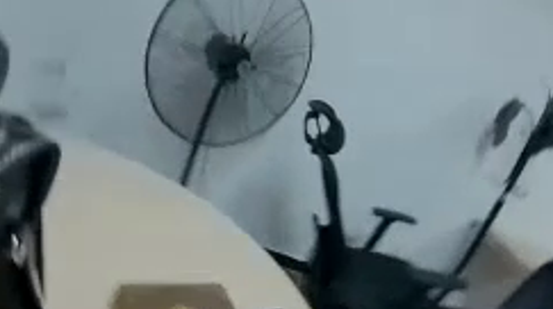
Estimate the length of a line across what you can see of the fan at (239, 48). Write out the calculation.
Actual span ≈ 75.9 cm
Edge pixels: (153, 104), (304, 6)
Span in the image = √((304 - 153)² + (104 - 6)²) = 180 px
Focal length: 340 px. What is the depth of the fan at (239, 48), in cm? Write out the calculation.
Distance = focal length × actual span / span in the image = 340 × 75.9 / 180 = 143.4 cm
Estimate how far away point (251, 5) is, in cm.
132.7
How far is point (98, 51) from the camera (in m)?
1.668
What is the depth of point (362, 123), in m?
1.812
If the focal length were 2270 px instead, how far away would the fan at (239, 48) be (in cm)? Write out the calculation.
Distance = focal length × actual span / span in the image = 2270 × 75.9 / 180 = 957.2 cm
